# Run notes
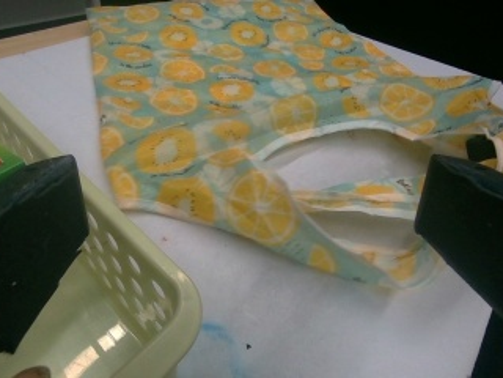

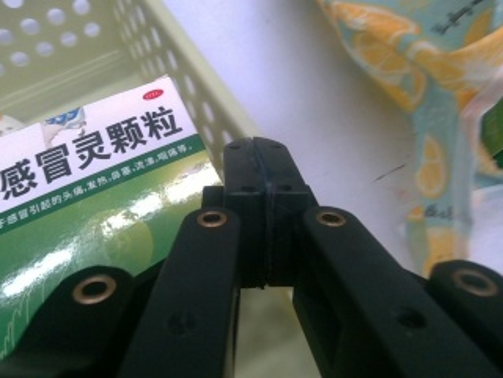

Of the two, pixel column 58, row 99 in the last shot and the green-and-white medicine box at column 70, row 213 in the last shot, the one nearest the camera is the green-and-white medicine box at column 70, row 213 in the last shot.
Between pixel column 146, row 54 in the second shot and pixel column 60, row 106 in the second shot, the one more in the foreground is pixel column 146, row 54 in the second shot.
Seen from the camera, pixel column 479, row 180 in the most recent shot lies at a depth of 0.20 m.
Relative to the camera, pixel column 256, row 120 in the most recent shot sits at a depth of 0.21 m.
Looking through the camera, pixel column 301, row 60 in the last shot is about 0.23 m away.
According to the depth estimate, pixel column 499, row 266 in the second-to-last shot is 0.07 m from the camera.
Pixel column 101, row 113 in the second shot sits 0.11 m from the camera.
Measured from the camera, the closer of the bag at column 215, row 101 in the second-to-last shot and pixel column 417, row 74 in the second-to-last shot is the bag at column 215, row 101 in the second-to-last shot.
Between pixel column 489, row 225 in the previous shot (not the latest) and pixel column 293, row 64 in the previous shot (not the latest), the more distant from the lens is pixel column 293, row 64 in the previous shot (not the latest).
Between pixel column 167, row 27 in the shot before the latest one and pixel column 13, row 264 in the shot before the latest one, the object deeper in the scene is pixel column 167, row 27 in the shot before the latest one.
